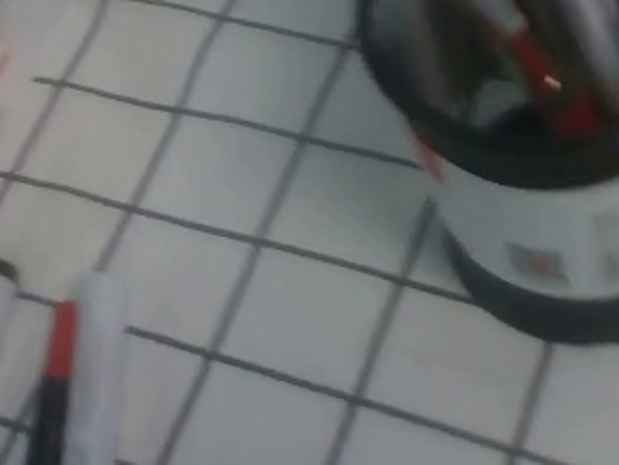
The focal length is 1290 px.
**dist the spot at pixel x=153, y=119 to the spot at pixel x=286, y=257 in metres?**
0.080

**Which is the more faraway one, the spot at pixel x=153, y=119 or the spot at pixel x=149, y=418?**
spot at pixel x=153, y=119

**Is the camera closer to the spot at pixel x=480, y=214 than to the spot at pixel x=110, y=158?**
Yes

